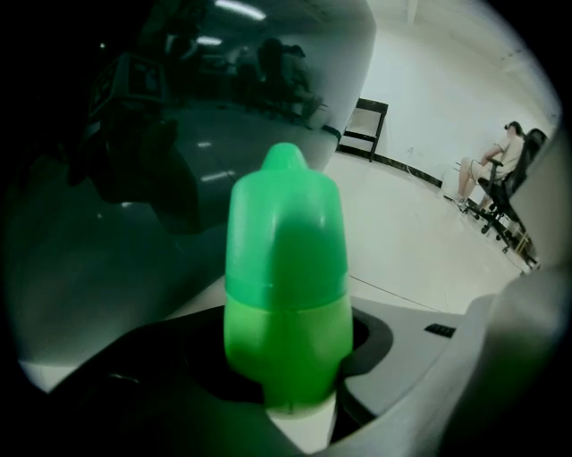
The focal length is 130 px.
Euclidean the surface at (408, 219)–the surface at (383, 181) (cm) = 53.2
the surface at (373, 134) z-depth (cm) = 159.6
depth to the surface at (383, 181) (cm) = 82.7
camera depth of the surface at (404, 246) (cm) = 30.7
camera depth of the surface at (376, 119) (cm) = 143.7
